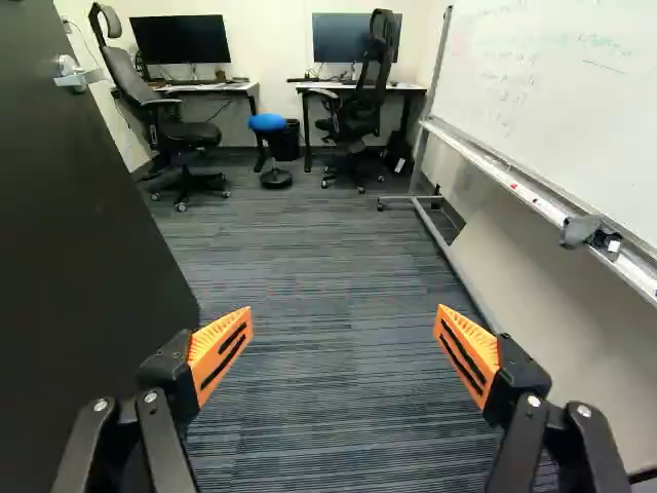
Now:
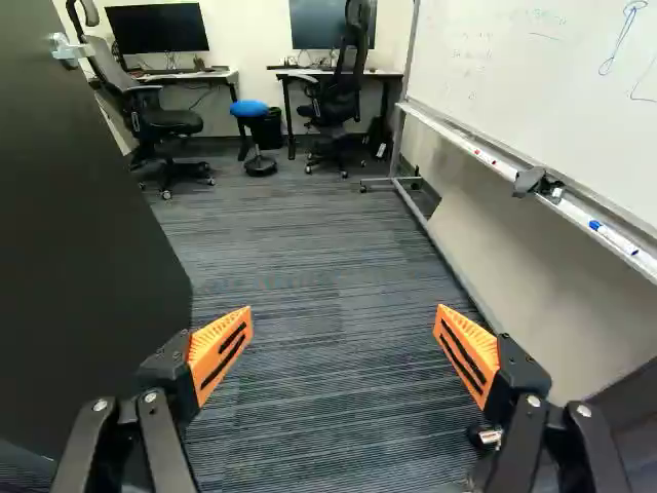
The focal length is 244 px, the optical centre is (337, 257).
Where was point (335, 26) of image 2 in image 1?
[358, 41]
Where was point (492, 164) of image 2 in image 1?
[533, 203]
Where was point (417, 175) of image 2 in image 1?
[437, 193]
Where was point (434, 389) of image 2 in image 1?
[456, 449]
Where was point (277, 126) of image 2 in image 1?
[295, 138]
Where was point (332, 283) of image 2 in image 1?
[344, 313]
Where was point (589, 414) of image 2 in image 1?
on the gripper
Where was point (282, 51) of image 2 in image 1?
[303, 64]
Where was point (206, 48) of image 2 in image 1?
[228, 60]
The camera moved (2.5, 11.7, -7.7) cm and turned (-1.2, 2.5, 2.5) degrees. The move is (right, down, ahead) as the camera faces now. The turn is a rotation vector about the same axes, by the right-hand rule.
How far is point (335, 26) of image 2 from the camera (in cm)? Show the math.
Match in image 1: (358, 41)
Lens distortion: small
Corrected for the turn = (358, 41) rotated by (1.2, -2.5, -2.5) degrees = (338, 32)
Shift in y = 32 − 26 = 6 px, too small to triangulate
Depth ≈ 221.9 cm
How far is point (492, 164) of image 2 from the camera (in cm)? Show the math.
Match in image 1: (533, 203)
Lens distortion: small
Corrected for the turn = (533, 203) rotated by (1.2, -2.5, -2.5) degrees = (514, 191)
Shift in y = 191 − 164 = 27 px
Pixels from centre = 191 − 257 = -66 px
Depth = (focal length × move down − pixels from centre × move ahead) ÷ shift = (244 × 11.7 − (-66) × (-7.7)) ÷ 27 = (2854.8 − 508.2) ÷ 27 = 2346.6 ÷ 27 = 86.9 cm
